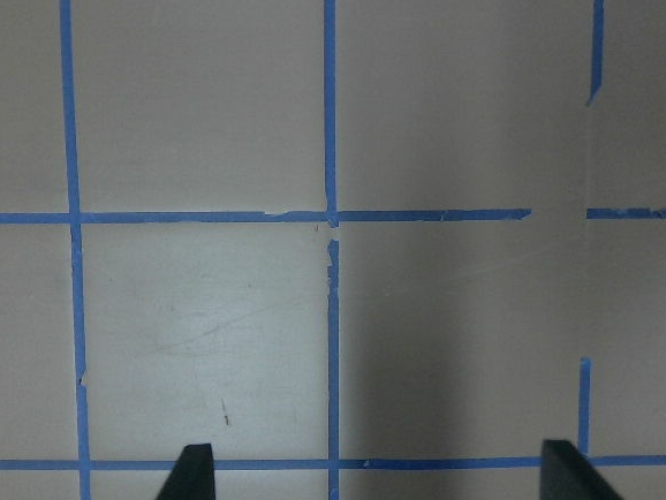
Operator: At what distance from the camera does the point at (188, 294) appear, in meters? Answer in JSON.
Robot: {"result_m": 0.502}
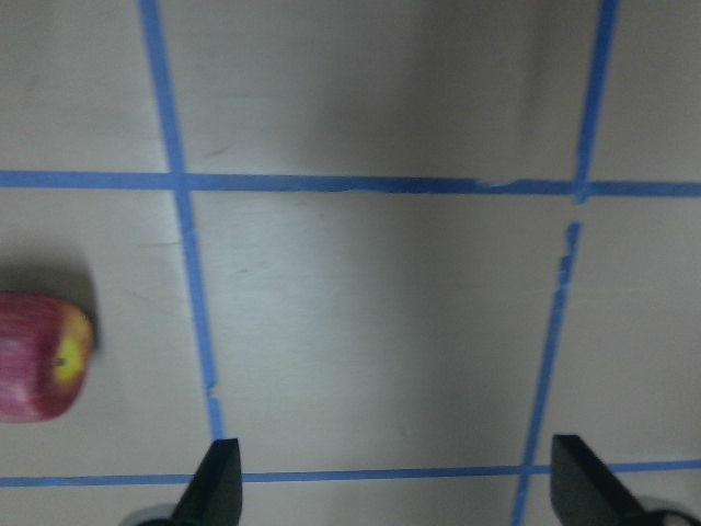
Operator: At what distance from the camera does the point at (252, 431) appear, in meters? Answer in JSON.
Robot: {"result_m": 0.375}
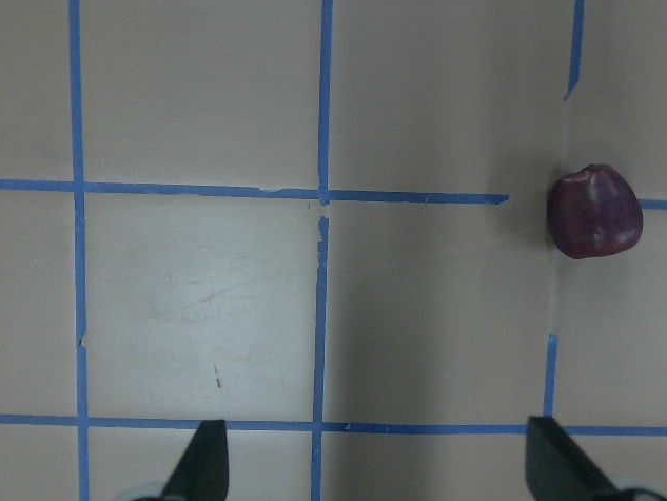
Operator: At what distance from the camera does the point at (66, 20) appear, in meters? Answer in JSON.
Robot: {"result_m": 0.464}
